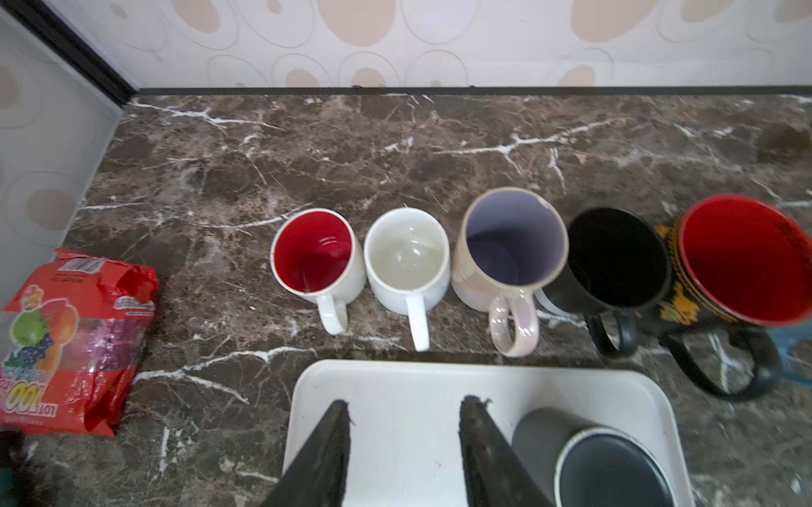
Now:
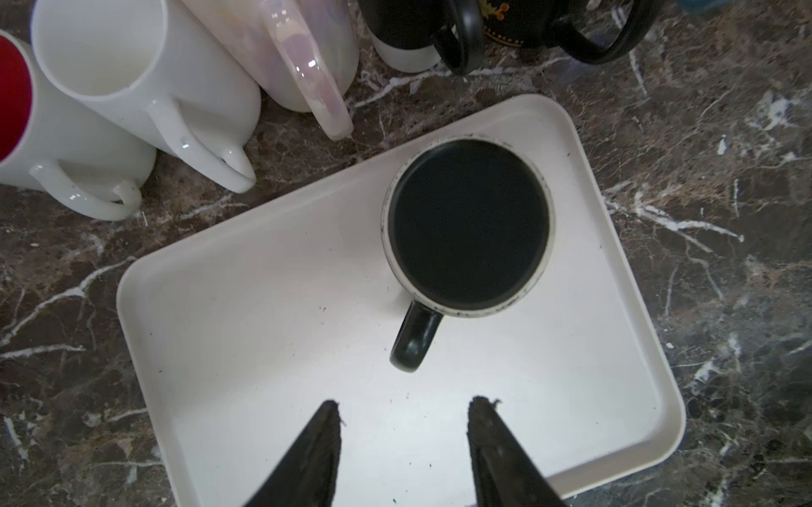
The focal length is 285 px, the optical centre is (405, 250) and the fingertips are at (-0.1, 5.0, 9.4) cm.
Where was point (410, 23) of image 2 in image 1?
[574, 305]
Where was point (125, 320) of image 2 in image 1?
[296, 399]
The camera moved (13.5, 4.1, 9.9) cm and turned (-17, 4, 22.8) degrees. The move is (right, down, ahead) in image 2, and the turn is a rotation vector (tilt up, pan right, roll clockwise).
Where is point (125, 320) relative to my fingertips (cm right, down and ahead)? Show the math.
Same point in image 1: (296, 399)
Lens distortion: small
Corrected for the turn = (296, 399) rotated by (17, -4, -22.8) degrees = (332, 337)
Disparity in x = 332 - 125 = 207 px
Pixels from centre = 332 - 405 = -73 px
Depth = (focal length × move right - pixels from centre × move ahead) / disparity = (285 × 13.5 - (-73) × 9.9) / 207 = (3847.5 - (-722.7)) / 207 = 4570.2 / 207 = 22.1 cm
Right of the camera ≈ -21.8 cm
Down from the camera ≈ 5.1 cm
From the fingertips = (right, down, depth) - fingertips = (-21.8, 5.1, 22.1) - (-0.1, 5.0, 9.4) = (-21.7, 0.1, 12.7) cm
Between the fingers? no
